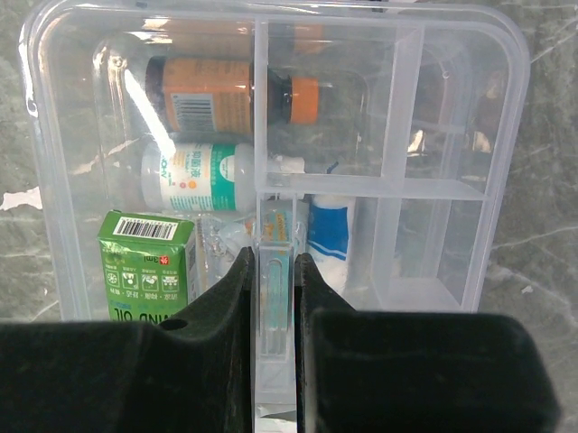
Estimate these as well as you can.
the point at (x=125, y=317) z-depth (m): 0.138
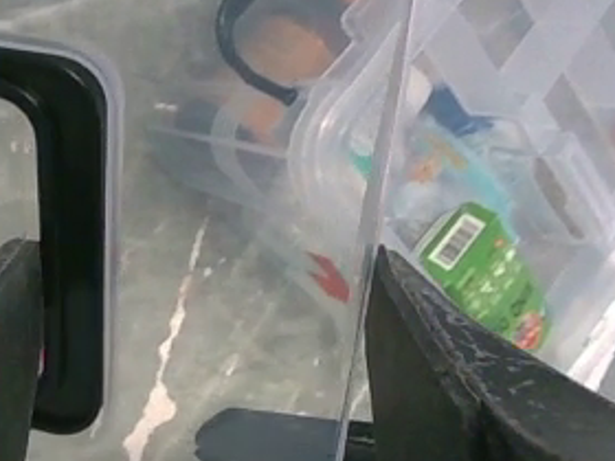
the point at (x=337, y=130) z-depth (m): 0.259
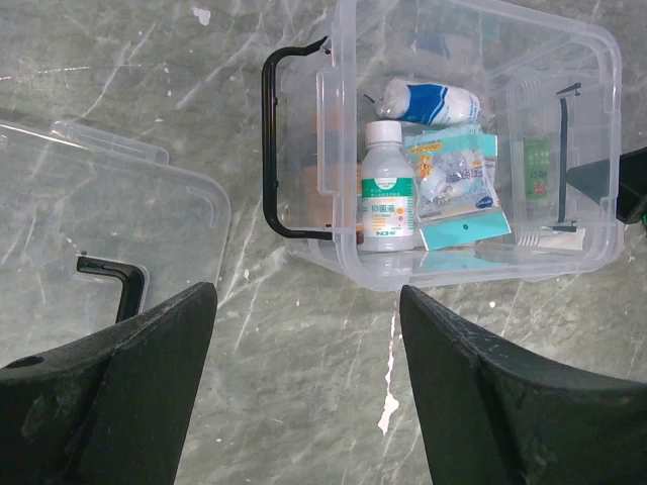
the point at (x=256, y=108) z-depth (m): 0.299
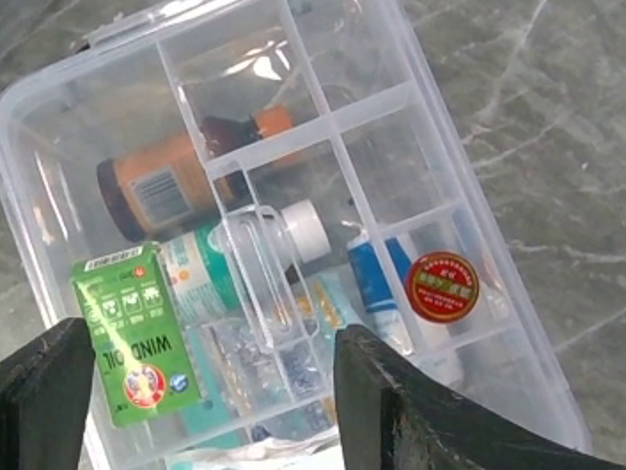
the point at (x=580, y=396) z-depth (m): 0.358
